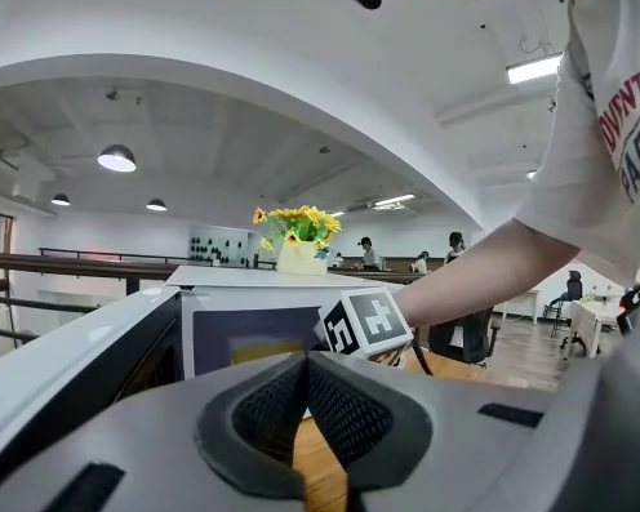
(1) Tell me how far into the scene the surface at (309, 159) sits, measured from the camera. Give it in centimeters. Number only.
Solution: 410.0
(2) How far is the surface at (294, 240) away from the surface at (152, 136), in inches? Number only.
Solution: 183.9
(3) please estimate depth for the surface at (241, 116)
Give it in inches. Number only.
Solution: 108.5
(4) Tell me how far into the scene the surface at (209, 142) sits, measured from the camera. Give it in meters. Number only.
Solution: 3.349
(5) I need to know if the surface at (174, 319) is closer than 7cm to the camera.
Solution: no
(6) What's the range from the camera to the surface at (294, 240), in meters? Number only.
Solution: 0.406
